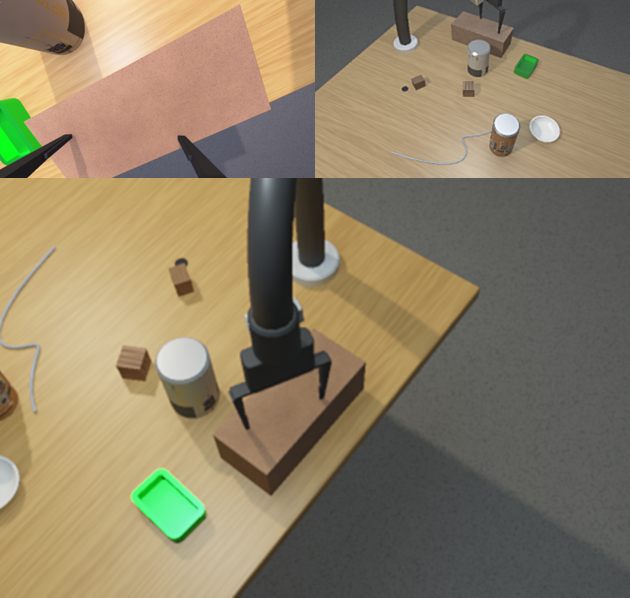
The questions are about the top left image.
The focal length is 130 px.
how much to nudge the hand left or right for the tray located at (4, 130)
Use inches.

8.2 inches left

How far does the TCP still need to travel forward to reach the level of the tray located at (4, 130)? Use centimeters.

7.7 centimeters

